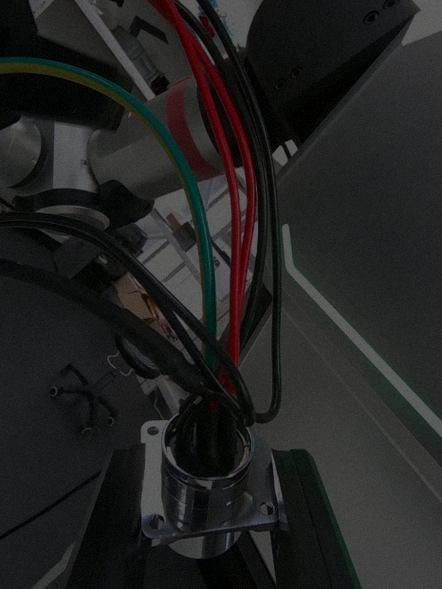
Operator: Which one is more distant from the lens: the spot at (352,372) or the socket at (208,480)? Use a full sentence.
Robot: Out of the spot at (352,372) and the socket at (208,480), the one further from the camera is the spot at (352,372).
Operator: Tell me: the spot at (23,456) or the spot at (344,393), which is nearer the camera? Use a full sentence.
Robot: Between the spot at (23,456) and the spot at (344,393), the one that comes first in depth is the spot at (344,393).
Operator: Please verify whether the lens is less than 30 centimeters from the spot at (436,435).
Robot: Yes.
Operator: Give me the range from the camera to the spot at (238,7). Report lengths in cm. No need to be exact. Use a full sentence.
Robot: The scene depth at the spot at (238,7) is 264 centimeters.
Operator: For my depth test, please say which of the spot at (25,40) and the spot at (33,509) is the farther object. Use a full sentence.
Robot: Of the spot at (25,40) and the spot at (33,509), the one with the larger depth is the spot at (33,509).
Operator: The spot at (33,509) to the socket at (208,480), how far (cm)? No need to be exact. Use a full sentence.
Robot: Measured point to point, the spot at (33,509) and the socket at (208,480) are 148 centimeters apart.
